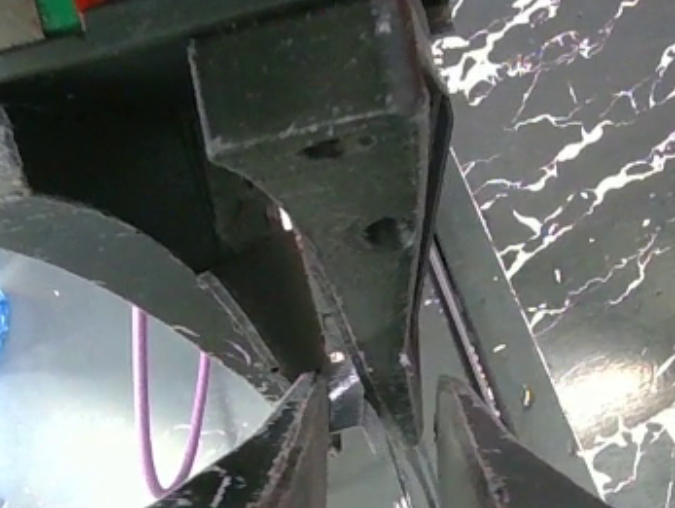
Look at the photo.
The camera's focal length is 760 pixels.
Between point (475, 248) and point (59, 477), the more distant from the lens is point (59, 477).
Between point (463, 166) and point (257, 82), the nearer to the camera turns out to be point (257, 82).
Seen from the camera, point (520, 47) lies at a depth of nineteen inches.
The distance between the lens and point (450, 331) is seventeen inches.
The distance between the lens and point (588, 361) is fifteen inches.
